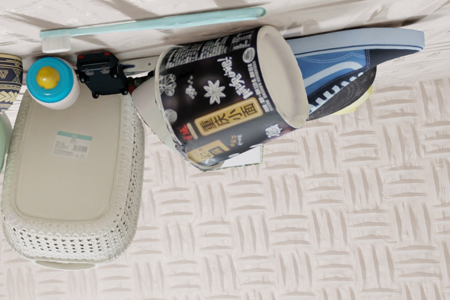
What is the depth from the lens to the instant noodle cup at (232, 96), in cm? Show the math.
Edge pixels: (163, 117), (297, 62)
Actual size across the view ~ 14.6 cm
Apparent size = sqrt((297 - 163)**2 + (117 - 62)**2) = 145 px
Focal length ~ 500 px
Distance = focal length * actual size / apparent size = 500 * 14.6 / 145 = 50.3 cm
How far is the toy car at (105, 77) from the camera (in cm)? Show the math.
Edge pixels: (78, 76), (126, 76)
Actual size across the view ~ 5.3 cm
Apparent size = 126 - 78 = 48 px
Distance = focal length * actual size / apparent size = 500 * 5.3 / 48 = 55.2 cm
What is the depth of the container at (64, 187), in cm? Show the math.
Edge pixels: (81, 84), (81, 268)
Actual size across the view ~ 24.1 cm
Apparent size = 268 - 84 = 184 px
Distance = focal length * actual size / apparent size = 500 * 24.1 / 184 = 65.5 cm
